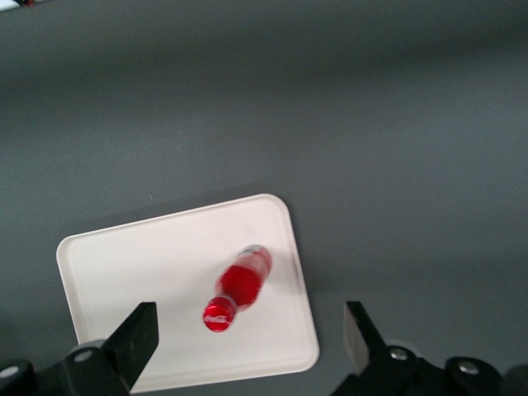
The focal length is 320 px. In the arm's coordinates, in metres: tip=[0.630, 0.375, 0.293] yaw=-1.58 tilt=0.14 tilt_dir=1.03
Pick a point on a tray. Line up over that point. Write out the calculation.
Tray: pixel (141, 265)
Spot straight below the gripper: (286, 225)
Error right in the picture ≈ -0.213 m
Error up in the picture ≈ -0.057 m
Picture right, in the arm's axes = (cos(yaw), sin(yaw)) = (cos(-1.58), sin(-1.58)) = (-0.009, -1.000)
Picture up, in the arm's axes = (-sin(yaw), cos(yaw)) = (1.000, -0.009)
Move = error right × picture right + error up × picture up = -0.213 × (-0.009, -1.000) + (-0.057) × (1.000, -0.009) = (-0.055, 0.214) m
Target = tip + move = (0.630, 0.375) + (-0.055, 0.214) = (0.575, 0.589) m
Length of the move = √((-0.055)² + 0.214²) = 0.221 m
Lined up before moving (within 0.02 m)? 0.221 ≥ 0.02, so no
